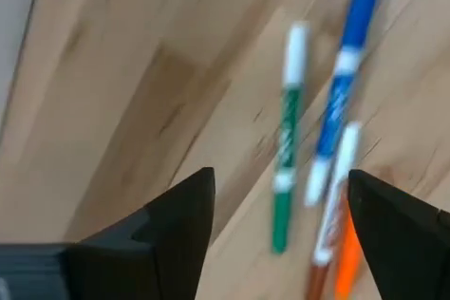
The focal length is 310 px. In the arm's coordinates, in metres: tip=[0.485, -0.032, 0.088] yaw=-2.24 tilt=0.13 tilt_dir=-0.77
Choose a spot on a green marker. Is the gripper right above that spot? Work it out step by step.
Green marker: pixel (285, 139)
Going straight down, the gripper lands at: (277, 141)
Gap right in the image ≈ 0.005 m
Gap up in the image ≈ 0.002 m
Image right, in the arm's axes = (cos(yaw), sin(yaw)) = (cos(-2.24), sin(-2.24)) = (-0.620, -0.784)
Image up, in the arm's axes = (-sin(yaw), cos(yaw)) = (0.784, -0.620)
Move = gap right × image right + gap up × image up = 0.005 × (-0.620, -0.784) + 0.002 × (0.784, -0.620) = (-0.002, -0.005) m
Goal = tip + move = (0.485, -0.032) + (-0.002, -0.005) = (0.483, -0.037) m
Distance to move = √((-0.002)² + (-0.005)²) = 0.005 m
Lined up (within 0.02 m)? 0.005 < 0.02, so yes
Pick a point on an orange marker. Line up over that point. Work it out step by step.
Orange marker: pixel (345, 264)
Going straight down, the gripper lands at: (277, 141)
Gap right in the image ≈ 0.045 m
Gap up in the image ≈ -0.083 m
Image right, in the arm's axes = (cos(yaw), sin(yaw)) = (cos(-2.24), sin(-2.24)) = (-0.620, -0.784)
Image up, in the arm's axes = (-sin(yaw), cos(yaw)) = (0.784, -0.620)
Move = gap right × image right + gap up × image up = 0.045 × (-0.620, -0.784) + (-0.083) × (0.784, -0.620) = (-0.093, 0.016) m
Goal = tip + move = (0.485, -0.032) + (-0.093, 0.016) = (0.392, -0.016) m
Distance to move = √((-0.093)² + 0.016²) = 0.094 m
Lined up already (within 0.02 m)? 0.094 ≥ 0.02, so no
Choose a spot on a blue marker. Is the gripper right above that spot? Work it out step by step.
Blue marker: pixel (347, 53)
Going straight down, the gripper lands at: (277, 141)
Gap right in the image ≈ 0.035 m
Gap up in the image ≈ 0.047 m
Image right, in the arm's axes = (cos(yaw), sin(yaw)) = (cos(-2.24), sin(-2.24)) = (-0.620, -0.784)
Image up, in the arm's axes = (-sin(yaw), cos(yaw)) = (0.784, -0.620)
Move = gap right × image right + gap up × image up = 0.035 × (-0.620, -0.784) + 0.047 × (0.784, -0.620) = (0.015, -0.057) m
Goal = tip + move = (0.485, -0.032) + (0.015, -0.057) = (0.500, -0.089) m
Distance to move = √(0.015² + (-0.057)²) = 0.059 m
Lined up (within 0.02 m)? 0.059 ≥ 0.02, so no
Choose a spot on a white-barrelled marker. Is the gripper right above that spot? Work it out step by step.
White-barrelled marker: pixel (333, 199)
Going straight down, the gripper lands at: (277, 141)
Gap right in the image ≈ 0.034 m
Gap up in the image ≈ -0.037 m
Image right, in the arm's axes = (cos(yaw), sin(yaw)) = (cos(-2.24), sin(-2.24)) = (-0.620, -0.784)
Image up, in the arm's axes = (-sin(yaw), cos(yaw)) = (0.784, -0.620)
Move = gap right × image right + gap up × image up = 0.034 × (-0.620, -0.784) + (-0.037) × (0.784, -0.620) = (-0.050, -0.004) m
Goal = tip + move = (0.485, -0.032) + (-0.050, -0.004) = (0.435, -0.036) m
Distance to move = √((-0.050)² + (-0.004)²) = 0.050 m
Lined up (within 0.02 m)? 0.050 ≥ 0.02, so no
